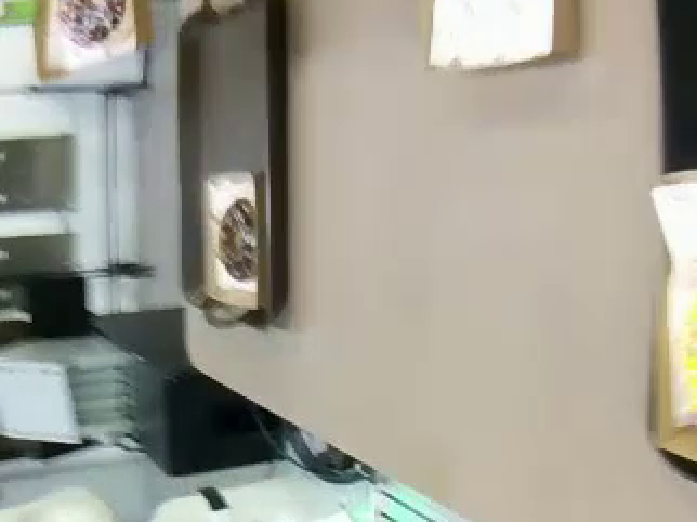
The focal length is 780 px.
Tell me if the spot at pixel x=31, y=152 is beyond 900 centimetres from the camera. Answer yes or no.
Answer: no
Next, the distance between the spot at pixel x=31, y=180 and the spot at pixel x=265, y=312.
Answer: 341.1 centimetres
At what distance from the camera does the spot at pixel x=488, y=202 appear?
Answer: 55.7 centimetres
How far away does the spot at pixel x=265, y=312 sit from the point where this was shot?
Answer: 82.6 centimetres
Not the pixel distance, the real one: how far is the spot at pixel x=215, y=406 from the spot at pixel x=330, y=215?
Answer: 109.4 centimetres
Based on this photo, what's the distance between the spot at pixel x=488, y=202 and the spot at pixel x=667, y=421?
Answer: 22.0 centimetres
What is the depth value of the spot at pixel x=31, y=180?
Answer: 383.1 centimetres
